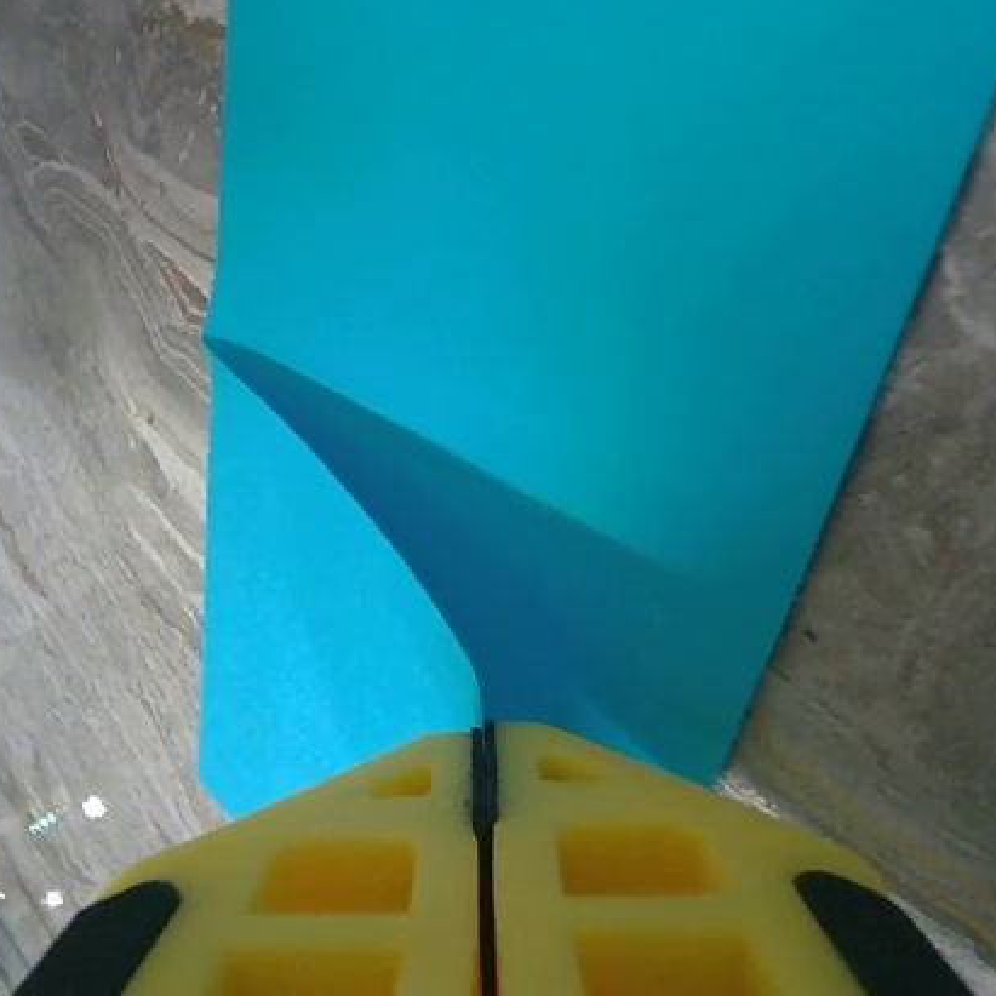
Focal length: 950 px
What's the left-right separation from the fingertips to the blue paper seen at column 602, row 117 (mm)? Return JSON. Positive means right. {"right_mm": 11}
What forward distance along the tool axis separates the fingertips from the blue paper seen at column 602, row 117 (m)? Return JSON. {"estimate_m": 0.024}
